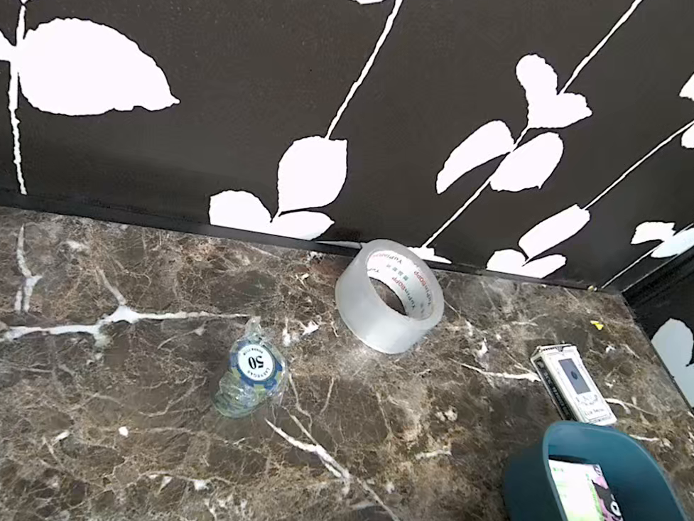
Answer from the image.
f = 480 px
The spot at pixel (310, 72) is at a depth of 38.2 centimeters.
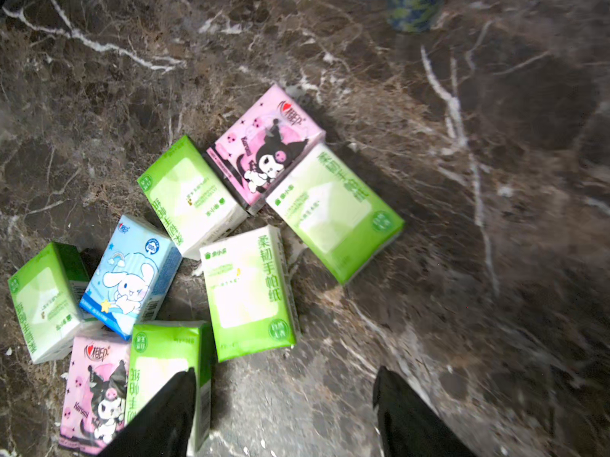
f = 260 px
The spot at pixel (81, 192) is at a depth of 22.6 centimeters.
